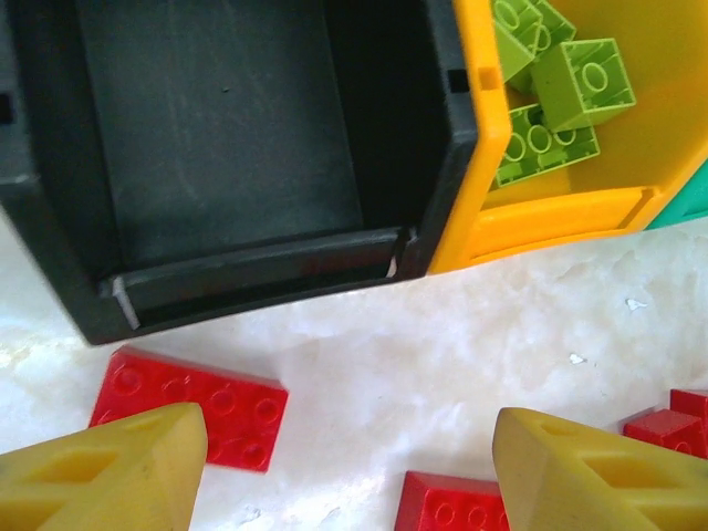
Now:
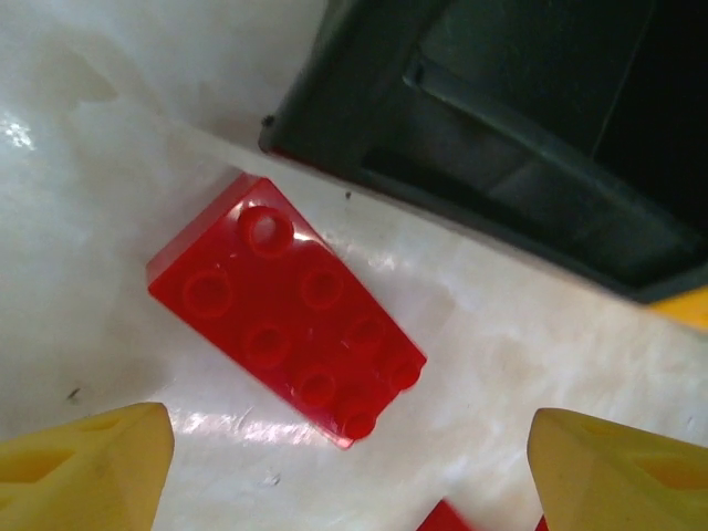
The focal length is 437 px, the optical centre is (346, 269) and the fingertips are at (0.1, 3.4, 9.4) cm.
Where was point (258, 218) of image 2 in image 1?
[118, 376]
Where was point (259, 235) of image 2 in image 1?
[126, 383]
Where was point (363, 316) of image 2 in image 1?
[212, 393]
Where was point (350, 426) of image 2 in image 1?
[254, 459]
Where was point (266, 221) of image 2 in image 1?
[125, 375]
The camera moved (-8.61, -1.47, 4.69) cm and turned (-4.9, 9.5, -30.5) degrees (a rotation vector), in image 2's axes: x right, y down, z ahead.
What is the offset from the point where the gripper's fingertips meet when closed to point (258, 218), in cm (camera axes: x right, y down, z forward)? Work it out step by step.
Match in image 1: (118, 376)
Lens distortion: small
With the camera's turn undone = (118, 376) rotated by (4.9, -9.5, 30.5) degrees = (4, 185)
Parallax in x = 4 - 258 = -254 px
Pixels from centre = 4 - 346 = -342 px
Depth = (focal length × move right - pixels from centre × move ahead) / parallax = (437 × (-8.61) - (-342) × 4.69) / (-254) = (-3762.57 - (-1603.98)) / (-254) = -2158.59 / (-254) = 8.5 cm
Right of the camera = (x - centre x) × depth / focal length = (258 - 346) × 8.5 / 437 = -1.7 cm
Down from the camera = (y - centre y) × depth / focal length = (218 - 269) × 8.5 / 437 = -1.0 cm
From the fingertips = (right, down, depth) - fingertips = (-1.7, -1.0, 8.5) - (0.1, 3.4, 9.4) = (-1.8, -4.4, -0.9) cm
If I closed now, would that point be between the fingertips? no
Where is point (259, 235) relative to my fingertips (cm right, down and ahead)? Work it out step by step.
Match in image 1: (126, 383)
Lens distortion: small
With the camera's turn undone = (126, 383) rotated by (4.9, -9.5, 30.5) degrees = (9, 196)
Parallax in x = 9 - 259 = -250 px
Pixels from centre = 9 - 346 = -337 px
Depth = (focal length × move right - pixels from centre × move ahead) / parallax = (437 × (-8.61) - (-337) × 4.69) / (-250) = (-3762.57 - (-1580.53)) / (-250) = -2182.04 / (-250) = 8.7 cm
Right of the camera = (x - centre x) × depth / focal length = (259 - 346) × 8.7 / 437 = -1.7 cm
Down from the camera = (y - centre y) × depth / focal length = (235 - 269) × 8.7 / 437 = -0.7 cm
From the fingertips = (right, down, depth) - fingertips = (-1.7, -0.7, 8.7) - (0.1, 3.4, 9.4) = (-1.8, -4.1, -0.7) cm
If I closed now, would that point be between the fingertips? no
